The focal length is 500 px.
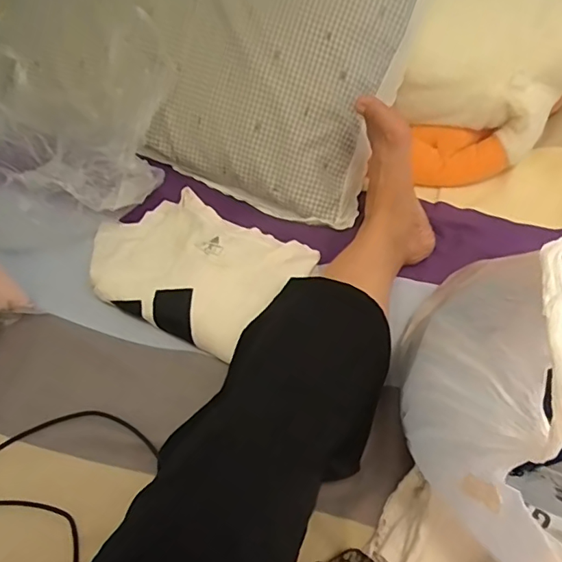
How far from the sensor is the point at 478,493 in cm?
32.6

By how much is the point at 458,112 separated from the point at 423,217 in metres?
0.19

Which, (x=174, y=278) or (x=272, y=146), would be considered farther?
(x=272, y=146)

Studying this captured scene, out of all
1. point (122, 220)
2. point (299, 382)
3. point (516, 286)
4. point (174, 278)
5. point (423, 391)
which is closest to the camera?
point (423, 391)

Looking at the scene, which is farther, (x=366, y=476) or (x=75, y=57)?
(x=75, y=57)

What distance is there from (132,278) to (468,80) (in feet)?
1.73

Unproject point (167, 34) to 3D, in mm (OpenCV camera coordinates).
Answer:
(-149, -321, 702)

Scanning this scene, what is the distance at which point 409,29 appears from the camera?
68.7 cm

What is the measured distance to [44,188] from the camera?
62.4cm

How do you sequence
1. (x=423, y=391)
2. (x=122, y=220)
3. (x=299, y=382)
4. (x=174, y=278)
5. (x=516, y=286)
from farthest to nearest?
(x=122, y=220), (x=174, y=278), (x=516, y=286), (x=299, y=382), (x=423, y=391)

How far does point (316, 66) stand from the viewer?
0.68m

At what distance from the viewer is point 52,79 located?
2.456ft

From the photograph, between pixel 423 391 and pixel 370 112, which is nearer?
pixel 423 391

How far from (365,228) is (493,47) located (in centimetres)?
31.0

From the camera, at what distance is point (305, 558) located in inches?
18.63

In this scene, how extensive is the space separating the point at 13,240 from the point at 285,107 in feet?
1.27

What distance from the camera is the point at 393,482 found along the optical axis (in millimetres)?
503

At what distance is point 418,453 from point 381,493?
12.5cm

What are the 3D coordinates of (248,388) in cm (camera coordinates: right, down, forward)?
(-3.1, 10.3, 46.5)

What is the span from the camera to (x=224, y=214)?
685 millimetres

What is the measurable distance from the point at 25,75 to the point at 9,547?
0.64 m

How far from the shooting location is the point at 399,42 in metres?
0.69

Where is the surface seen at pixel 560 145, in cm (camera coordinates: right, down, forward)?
(42.7, -20.2, 78.5)
